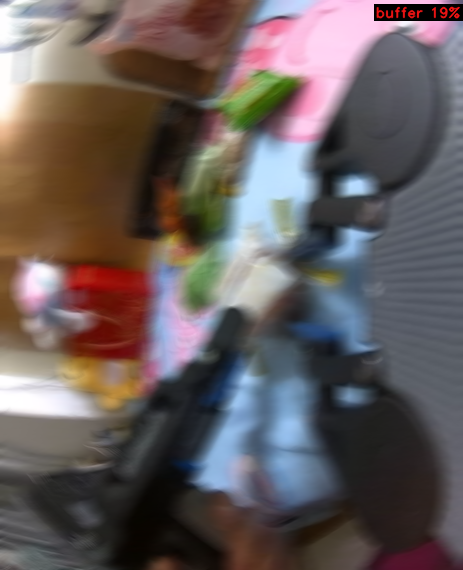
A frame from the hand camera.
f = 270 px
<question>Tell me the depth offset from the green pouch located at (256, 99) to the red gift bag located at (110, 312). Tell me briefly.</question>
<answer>Estimated 36.7 cm.</answer>
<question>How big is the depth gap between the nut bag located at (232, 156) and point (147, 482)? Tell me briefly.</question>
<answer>That's about 14.9 cm.</answer>
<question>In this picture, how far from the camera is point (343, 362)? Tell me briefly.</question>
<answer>Close to 6.7 cm.</answer>
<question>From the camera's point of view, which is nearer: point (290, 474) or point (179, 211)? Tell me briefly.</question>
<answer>That would be point (290, 474).</answer>
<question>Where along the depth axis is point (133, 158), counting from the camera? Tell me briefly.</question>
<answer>48.1 cm or so.</answer>
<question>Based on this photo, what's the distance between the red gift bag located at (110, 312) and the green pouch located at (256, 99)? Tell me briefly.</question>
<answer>My estimate is 50.9 cm.</answer>
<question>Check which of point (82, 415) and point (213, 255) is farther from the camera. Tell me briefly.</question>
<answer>I think point (82, 415).</answer>
